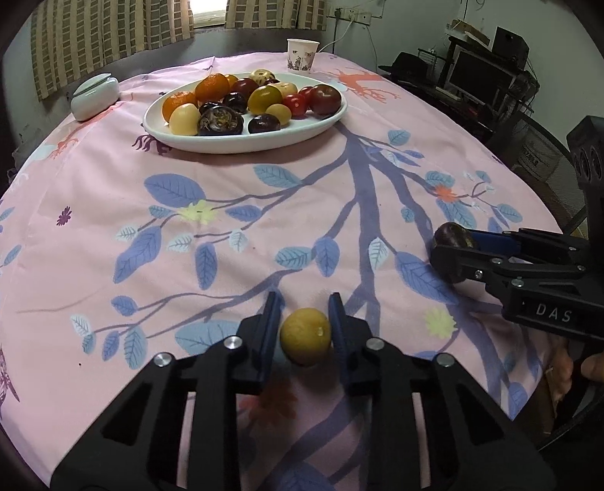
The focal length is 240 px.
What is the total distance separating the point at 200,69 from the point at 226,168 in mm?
497

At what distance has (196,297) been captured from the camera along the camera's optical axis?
12.4cm

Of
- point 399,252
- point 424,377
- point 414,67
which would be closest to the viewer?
point 424,377

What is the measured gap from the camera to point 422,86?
84.3cm

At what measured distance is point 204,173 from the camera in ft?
0.619

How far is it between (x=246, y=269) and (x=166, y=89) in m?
0.495

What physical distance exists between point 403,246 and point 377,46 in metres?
1.454

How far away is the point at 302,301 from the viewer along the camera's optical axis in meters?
0.130

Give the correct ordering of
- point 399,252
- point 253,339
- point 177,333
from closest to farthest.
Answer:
1. point 253,339
2. point 177,333
3. point 399,252

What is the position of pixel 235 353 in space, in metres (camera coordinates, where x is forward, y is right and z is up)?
(0.074, -0.024, -0.038)

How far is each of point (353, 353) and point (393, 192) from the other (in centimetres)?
15.8

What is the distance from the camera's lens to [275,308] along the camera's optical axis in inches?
4.34

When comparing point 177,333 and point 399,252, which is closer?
point 177,333

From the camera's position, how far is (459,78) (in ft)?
3.053

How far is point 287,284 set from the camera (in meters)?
0.135

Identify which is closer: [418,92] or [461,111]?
[461,111]

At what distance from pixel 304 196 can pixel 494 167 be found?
31.2 centimetres

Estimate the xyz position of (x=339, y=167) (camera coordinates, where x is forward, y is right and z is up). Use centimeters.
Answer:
(21.1, 3.5, 7.4)

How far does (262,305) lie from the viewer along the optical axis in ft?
0.414

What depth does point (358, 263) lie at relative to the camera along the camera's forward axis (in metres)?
0.149

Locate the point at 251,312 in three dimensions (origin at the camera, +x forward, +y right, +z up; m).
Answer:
(0.123, -0.028, -0.037)

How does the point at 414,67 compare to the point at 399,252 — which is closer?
the point at 399,252

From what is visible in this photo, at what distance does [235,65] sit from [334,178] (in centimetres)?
52.5
